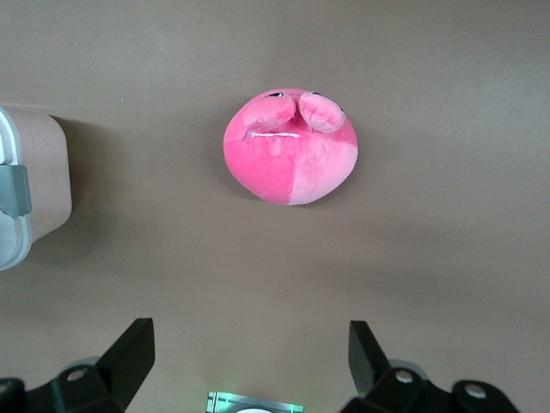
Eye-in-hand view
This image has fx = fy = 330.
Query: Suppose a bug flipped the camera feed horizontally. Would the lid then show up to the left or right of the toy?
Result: right
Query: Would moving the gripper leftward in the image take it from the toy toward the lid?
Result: yes
